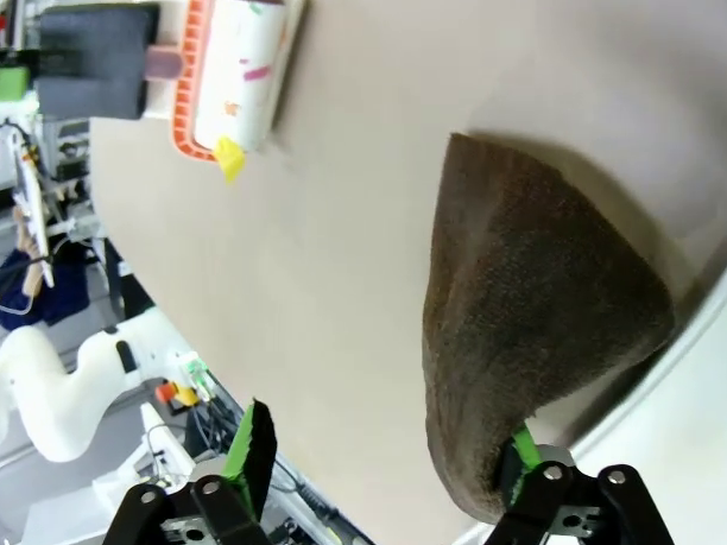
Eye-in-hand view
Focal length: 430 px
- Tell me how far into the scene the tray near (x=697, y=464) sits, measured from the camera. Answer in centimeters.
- 16.5 centimeters or so.
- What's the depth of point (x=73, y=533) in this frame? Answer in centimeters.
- Somewhere near 60.6 centimeters.
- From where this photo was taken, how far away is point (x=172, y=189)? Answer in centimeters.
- Depth: 43.5 centimeters.
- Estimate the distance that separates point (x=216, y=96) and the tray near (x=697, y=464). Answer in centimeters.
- About 35.6 centimeters apart.
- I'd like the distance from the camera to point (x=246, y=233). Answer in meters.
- 0.363 meters.
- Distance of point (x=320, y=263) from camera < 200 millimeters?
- Nope
